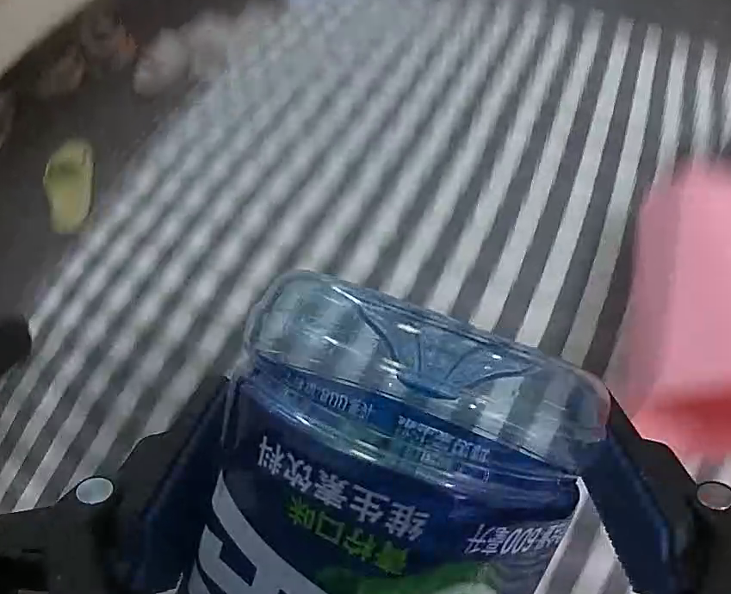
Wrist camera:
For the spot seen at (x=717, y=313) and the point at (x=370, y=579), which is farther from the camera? The spot seen at (x=717, y=313) is further.
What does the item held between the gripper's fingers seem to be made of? It seems to be made of clear plastic with a printed label around it.
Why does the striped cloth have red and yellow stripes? Its stripes are actually dark grey and white.
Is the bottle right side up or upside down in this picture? Upside down, judging by its base and label
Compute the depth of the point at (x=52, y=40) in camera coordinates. I'd estimate 120.2 centimeters.
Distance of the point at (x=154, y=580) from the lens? 7.0 centimeters, roughly.
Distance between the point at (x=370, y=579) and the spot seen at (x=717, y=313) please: My estimate is 12.3 centimeters.
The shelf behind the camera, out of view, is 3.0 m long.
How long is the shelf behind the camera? 3.0 m
